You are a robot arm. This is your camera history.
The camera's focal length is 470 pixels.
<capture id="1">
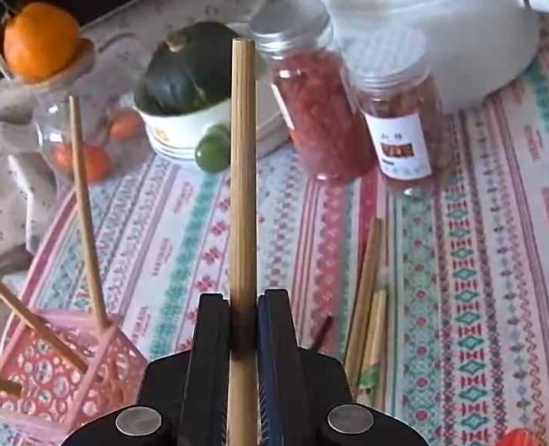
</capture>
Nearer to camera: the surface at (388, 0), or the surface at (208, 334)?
surface at (208, 334)
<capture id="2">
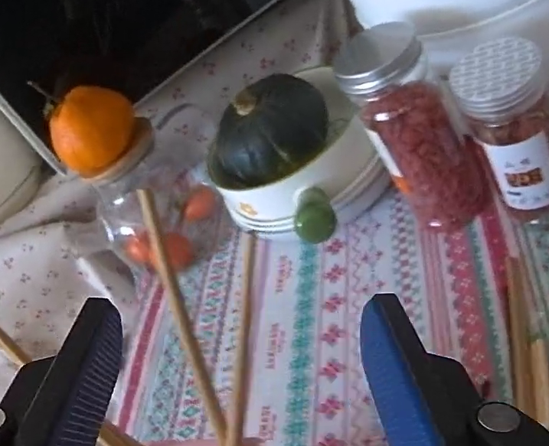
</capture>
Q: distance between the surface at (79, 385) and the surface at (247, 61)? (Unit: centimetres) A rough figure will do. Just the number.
59
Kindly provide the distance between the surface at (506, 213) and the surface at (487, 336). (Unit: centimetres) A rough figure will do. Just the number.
10
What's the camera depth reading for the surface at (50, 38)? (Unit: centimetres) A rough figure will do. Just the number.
52
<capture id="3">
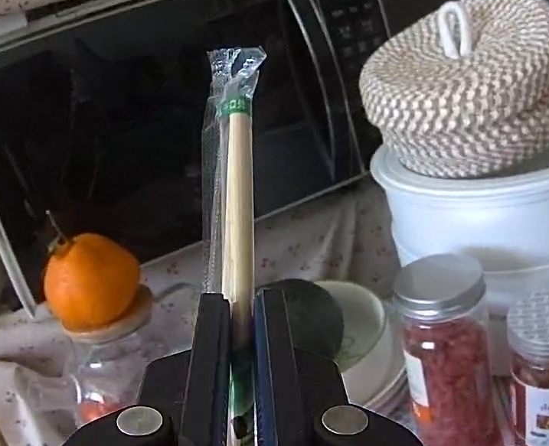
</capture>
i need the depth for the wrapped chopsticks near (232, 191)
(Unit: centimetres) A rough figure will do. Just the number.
14
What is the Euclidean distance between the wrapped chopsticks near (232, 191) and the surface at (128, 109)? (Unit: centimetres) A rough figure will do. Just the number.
42
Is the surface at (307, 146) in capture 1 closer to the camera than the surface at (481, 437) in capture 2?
no
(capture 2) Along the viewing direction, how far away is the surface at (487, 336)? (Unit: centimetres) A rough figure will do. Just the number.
33
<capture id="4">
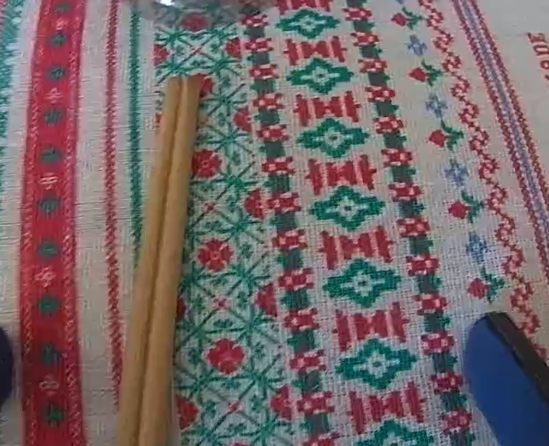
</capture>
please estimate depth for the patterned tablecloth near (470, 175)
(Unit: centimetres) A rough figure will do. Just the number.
13
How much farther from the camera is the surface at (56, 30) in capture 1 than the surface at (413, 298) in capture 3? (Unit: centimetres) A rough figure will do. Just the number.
16
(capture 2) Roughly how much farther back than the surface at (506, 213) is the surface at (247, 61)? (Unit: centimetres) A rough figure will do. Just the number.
25
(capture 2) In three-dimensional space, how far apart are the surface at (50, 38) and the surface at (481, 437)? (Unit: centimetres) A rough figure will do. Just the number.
56
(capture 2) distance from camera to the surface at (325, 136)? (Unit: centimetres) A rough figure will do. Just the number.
47
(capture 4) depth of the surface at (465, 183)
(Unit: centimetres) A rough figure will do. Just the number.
13
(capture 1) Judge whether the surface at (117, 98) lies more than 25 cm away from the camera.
yes
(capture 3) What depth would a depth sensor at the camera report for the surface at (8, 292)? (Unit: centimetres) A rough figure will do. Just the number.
63
